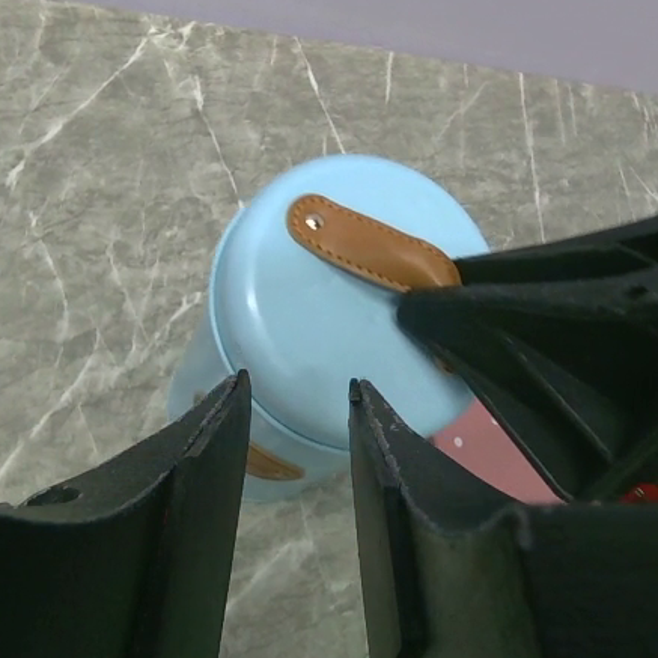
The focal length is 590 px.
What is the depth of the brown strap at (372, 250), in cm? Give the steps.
Physical span ≈ 1.8 cm
Edge pixels: (361, 275), (384, 224)
Span in pixels = √((384 − 361)² + (275 − 224)²) = 56 px
Distance from the camera = focal length × physical span ÷ span in pixels = 590 × 1.8 ÷ 56 = 19.0 cm
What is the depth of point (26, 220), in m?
0.347
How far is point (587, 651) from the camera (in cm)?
2.9
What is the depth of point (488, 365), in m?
0.176
